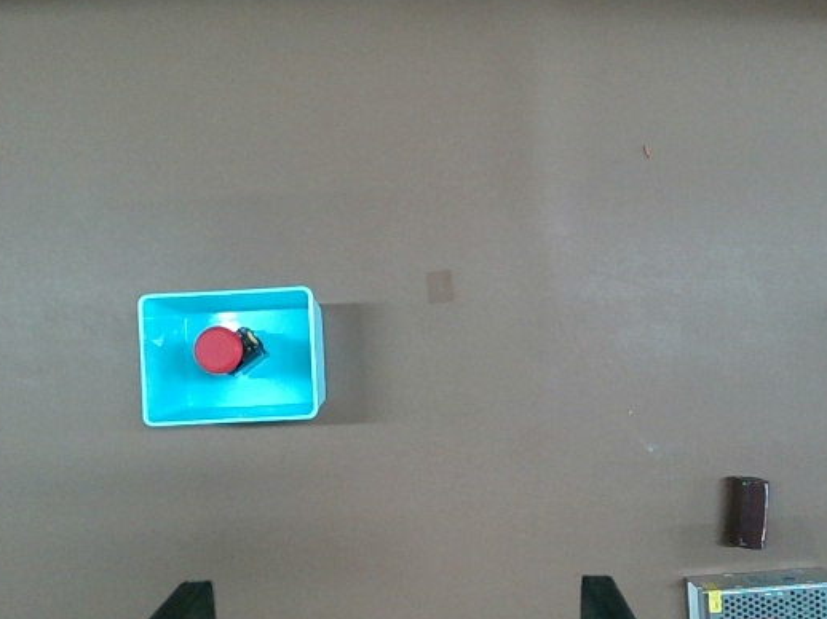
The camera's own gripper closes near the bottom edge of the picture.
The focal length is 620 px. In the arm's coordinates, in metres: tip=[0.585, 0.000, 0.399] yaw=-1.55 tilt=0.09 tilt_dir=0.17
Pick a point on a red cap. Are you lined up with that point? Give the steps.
Red cap: at (217, 348)
Going straight down, the gripper lands at: (437, 427)
Error right in the picture: about -0.172 m
Error up in the picture: about 0.075 m
Picture right, in the arm's axes = (cos(yaw), sin(yaw)) = (cos(-1.55), sin(-1.55)) = (0.021, -1.000)
Picture up, in the arm's axes = (-sin(yaw), cos(yaw)) = (1.000, 0.021)
Move = error right * picture right + error up * picture up = -0.172 * (0.021, -1.000) + 0.075 * (1.000, 0.021) = (0.071, 0.174) m
New position = tip + move = (0.585, 0.000) + (0.071, 0.174) = (0.656, 0.174) m
Length of the move = sqrt(0.071^2 + 0.174^2) = 0.188 m
Lined up (within 0.02 m)? 0.188 >= 0.02, so no
